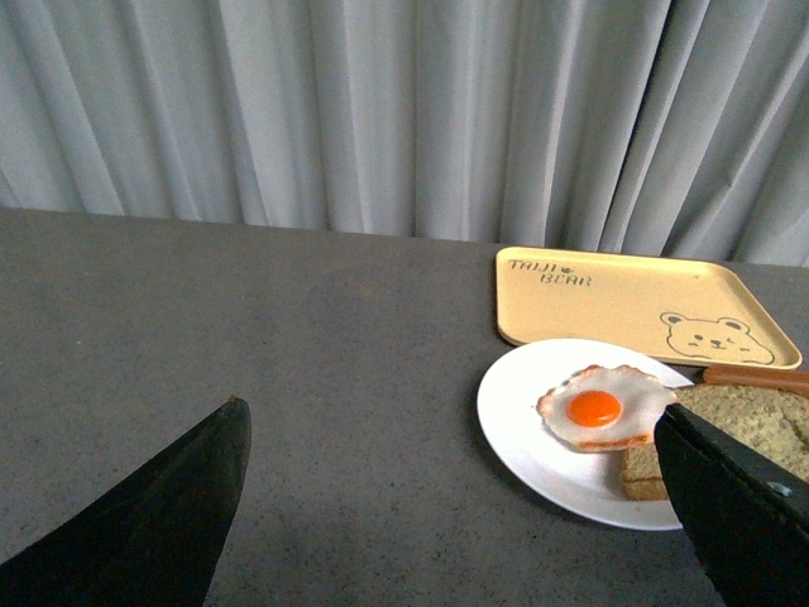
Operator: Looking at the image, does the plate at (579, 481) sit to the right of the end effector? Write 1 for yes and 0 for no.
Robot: 1
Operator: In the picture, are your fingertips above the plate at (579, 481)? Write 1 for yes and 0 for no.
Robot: 1.
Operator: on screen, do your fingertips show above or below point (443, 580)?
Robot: Above.
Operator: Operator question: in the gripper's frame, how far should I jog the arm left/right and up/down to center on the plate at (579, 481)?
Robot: Right: 0.123 m / down: 0.229 m.
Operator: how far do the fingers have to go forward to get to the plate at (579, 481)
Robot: 0.184 m.
